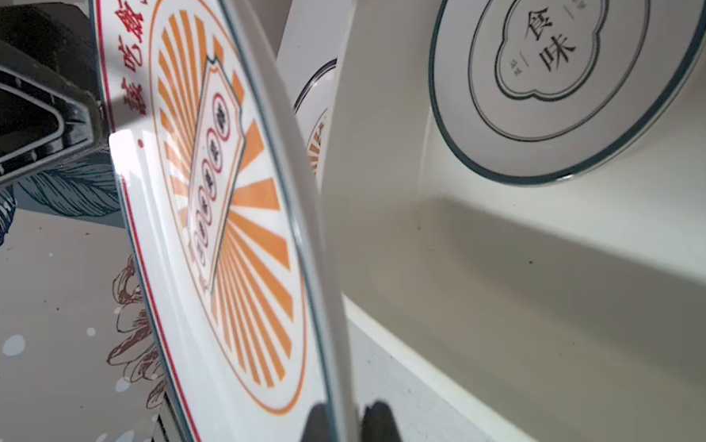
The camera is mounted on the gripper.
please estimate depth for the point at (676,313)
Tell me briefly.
Around 25 cm.
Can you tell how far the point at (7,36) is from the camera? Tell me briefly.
Close to 21 cm.
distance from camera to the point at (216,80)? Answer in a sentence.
It's 13 cm away.
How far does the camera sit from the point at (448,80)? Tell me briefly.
35 cm or so.
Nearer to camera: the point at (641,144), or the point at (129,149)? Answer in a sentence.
The point at (129,149) is nearer the lens.
